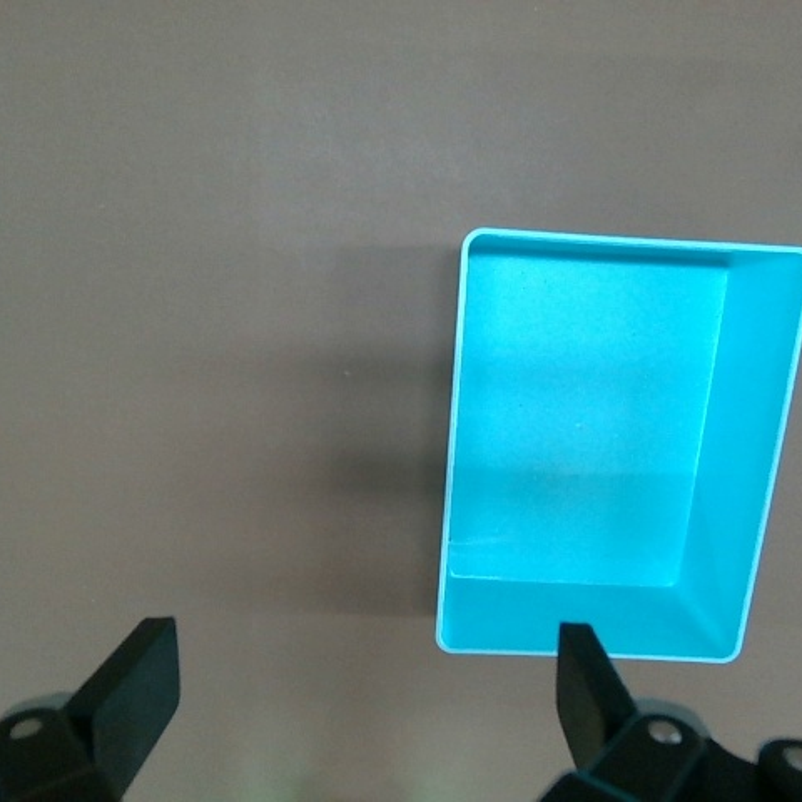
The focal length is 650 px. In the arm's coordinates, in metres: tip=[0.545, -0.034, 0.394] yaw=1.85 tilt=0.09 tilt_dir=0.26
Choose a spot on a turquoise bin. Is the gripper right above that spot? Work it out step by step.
Turquoise bin: at (625, 366)
Where the gripper would land: (399, 379)
Error right in the picture ≈ 0.191 m
Error up in the picture ≈ 0.008 m
Picture right, in the arm's axes = (cos(yaw), sin(yaw)) = (cos(1.85), sin(1.85)) = (-0.276, 0.961)
Picture up, in the arm's axes = (-sin(yaw), cos(yaw)) = (-0.961, -0.276)
Move = error right × picture right + error up × picture up = 0.191 × (-0.276, 0.961) + 0.008 × (-0.961, -0.276) = (-0.060, 0.181) m
Goal = tip + move = (0.545, -0.034) + (-0.060, 0.181) = (0.485, 0.147) m
Distance to move = √((-0.060)² + 0.181²) = 0.191 m
Lined up (within 0.02 m)? 0.191 ≥ 0.02, so no
